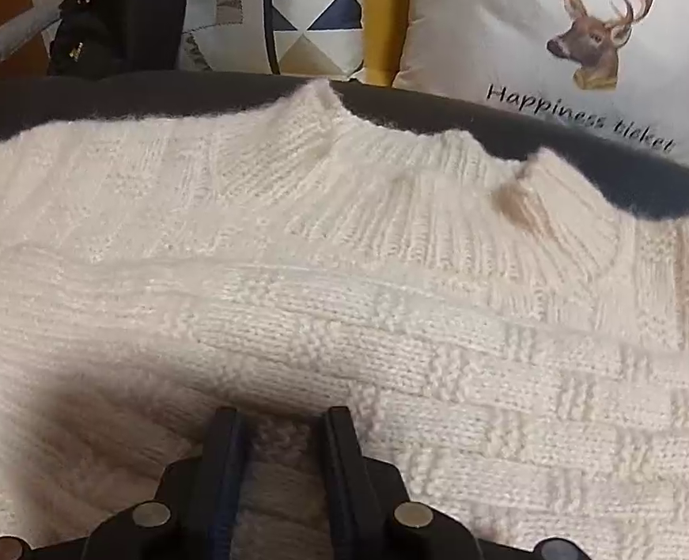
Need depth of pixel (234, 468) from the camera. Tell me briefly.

The depth is 3.7 inches.

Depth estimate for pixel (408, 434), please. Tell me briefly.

4.5 inches.

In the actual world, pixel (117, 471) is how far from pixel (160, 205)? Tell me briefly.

It's about 4.1 inches.

